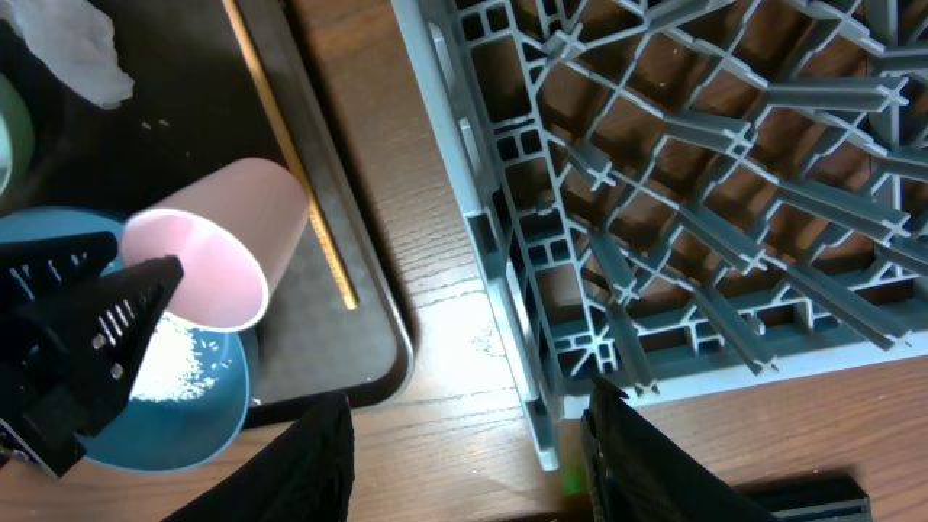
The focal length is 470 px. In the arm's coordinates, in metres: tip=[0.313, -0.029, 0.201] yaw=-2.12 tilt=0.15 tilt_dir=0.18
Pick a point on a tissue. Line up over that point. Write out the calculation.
Tissue: at (63, 28)
Going straight down, the gripper lands at: (486, 257)
Offset right in the image: about -0.257 m
Offset up in the image: about 0.104 m
Image right, in the arm's axes = (cos(yaw), sin(yaw)) = (cos(-2.12), sin(-2.12)) = (-0.522, -0.853)
Image up, in the arm's axes = (-sin(yaw), cos(yaw)) = (0.853, -0.522)
Move = offset right * image right + offset up * image up = -0.257 * (-0.522, -0.853) + 0.104 * (0.853, -0.522) = (0.223, 0.165) m
Goal = tip + move = (0.313, -0.029) + (0.223, 0.165) = (0.536, 0.136) m
Length of the move = sqrt(0.223^2 + 0.165^2) = 0.277 m
Already lined up (within 0.02 m)? 0.277 >= 0.02, so no
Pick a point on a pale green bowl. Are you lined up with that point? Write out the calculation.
Pale green bowl: at (23, 138)
Going straight down, the gripper lands at: (486, 257)
Offset right in the image: about -0.289 m
Offset up in the image: about 0.041 m
Image right, in the arm's axes = (cos(yaw), sin(yaw)) = (cos(-2.12), sin(-2.12)) = (-0.522, -0.853)
Image up, in the arm's axes = (-sin(yaw), cos(yaw)) = (0.853, -0.522)
Move = offset right * image right + offset up * image up = -0.289 * (-0.522, -0.853) + 0.041 * (0.853, -0.522) = (0.186, 0.225) m
Goal = tip + move = (0.313, -0.029) + (0.186, 0.225) = (0.499, 0.196) m
Length of the move = sqrt(0.186^2 + 0.225^2) = 0.292 m
Lined up (within 0.02 m)? 0.292 >= 0.02, so no
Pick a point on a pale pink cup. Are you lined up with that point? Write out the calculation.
Pale pink cup: at (226, 224)
Going straight down, the gripper lands at: (486, 257)
Offset right in the image: about -0.125 m
Offset up in the image: about 0.008 m
Image right, in the arm's axes = (cos(yaw), sin(yaw)) = (cos(-2.12), sin(-2.12)) = (-0.522, -0.853)
Image up, in the arm's axes = (-sin(yaw), cos(yaw)) = (0.853, -0.522)
Move = offset right * image right + offset up * image up = -0.125 * (-0.522, -0.853) + 0.008 * (0.853, -0.522) = (0.072, 0.102) m
Goal = tip + move = (0.313, -0.029) + (0.072, 0.102) = (0.385, 0.073) m
Length of the move = sqrt(0.072^2 + 0.102^2) = 0.125 m
Lined up (within 0.02 m)? 0.125 >= 0.02, so no
